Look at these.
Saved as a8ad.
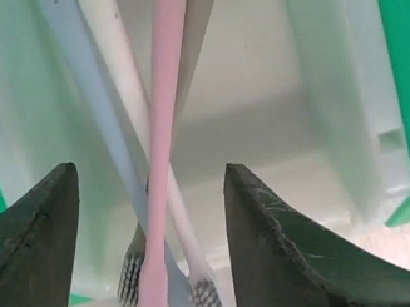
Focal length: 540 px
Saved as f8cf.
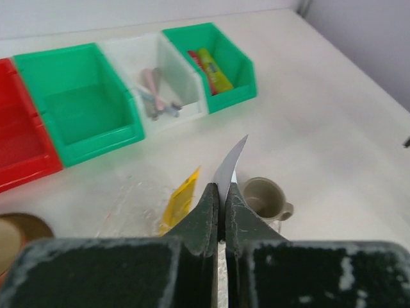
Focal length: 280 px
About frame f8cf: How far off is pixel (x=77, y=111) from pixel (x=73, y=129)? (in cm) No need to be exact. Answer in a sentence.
Measured point to point, pixel (x=73, y=129) and pixel (x=77, y=111) are 4 cm apart.
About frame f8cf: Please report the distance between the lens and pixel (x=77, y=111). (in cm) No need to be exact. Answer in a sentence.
The image puts pixel (x=77, y=111) at a depth of 48 cm.
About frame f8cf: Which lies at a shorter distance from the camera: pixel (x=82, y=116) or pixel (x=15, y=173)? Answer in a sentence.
Checking pixel (x=82, y=116) against pixel (x=15, y=173), the one with less depth is pixel (x=15, y=173).
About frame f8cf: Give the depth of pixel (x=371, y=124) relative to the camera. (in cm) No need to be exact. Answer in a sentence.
Relative to the camera, pixel (x=371, y=124) sits at a depth of 60 cm.
